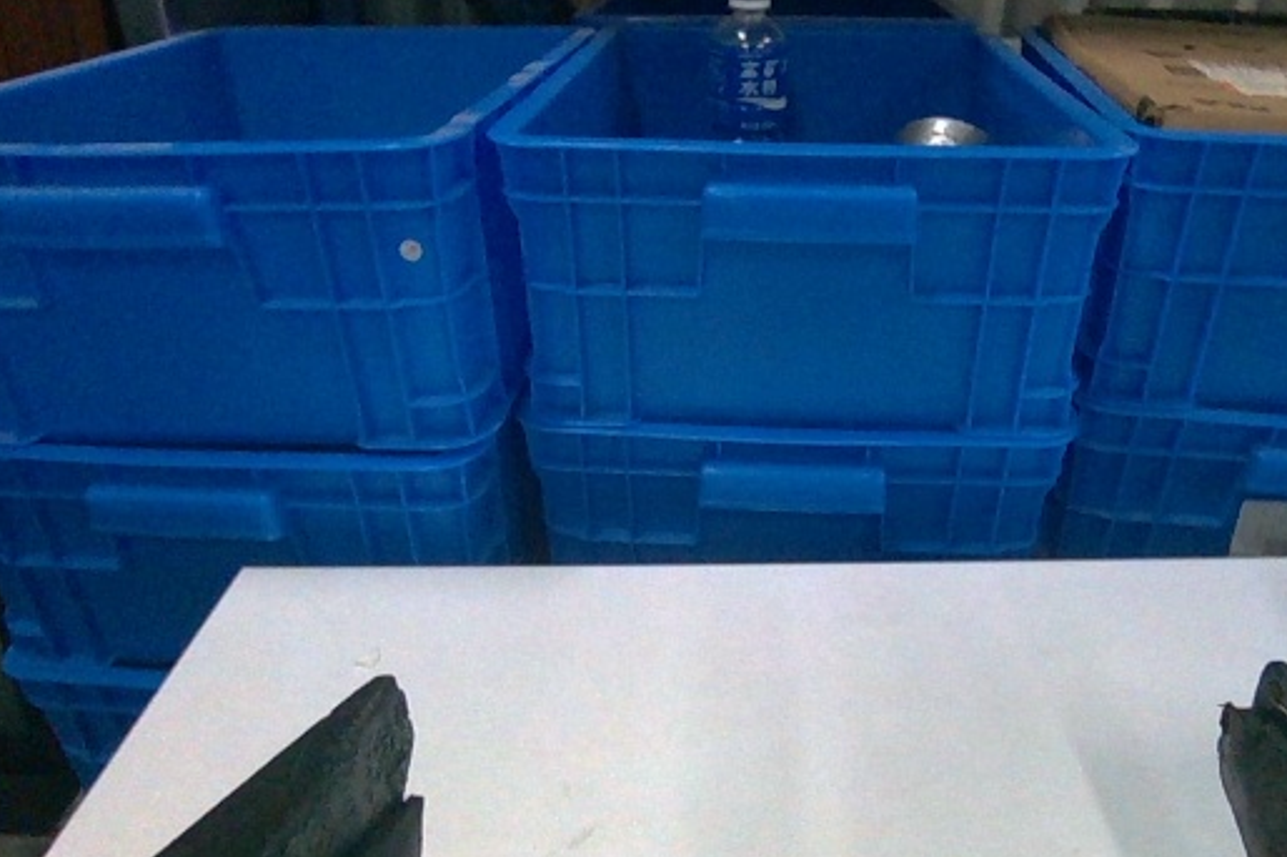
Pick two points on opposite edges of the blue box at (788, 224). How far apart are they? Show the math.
True size: about 29.0 cm
Opposite edges: (520, 220), (1101, 229)
Size in the image = sqrt((1101 - 520)^2 + (229 - 220)^2) = 581 px
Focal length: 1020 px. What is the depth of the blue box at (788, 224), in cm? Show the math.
Depth = focal length * true size / size in the image = 1020 * 29.0 / 581 = 50.9 cm
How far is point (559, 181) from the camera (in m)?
0.495
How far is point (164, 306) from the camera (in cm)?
49.2
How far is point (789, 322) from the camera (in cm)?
53.0
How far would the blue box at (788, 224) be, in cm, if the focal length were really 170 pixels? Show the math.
Depth = focal length * true size / size in the image = 170 * 29.0 / 581 = 8.5 cm
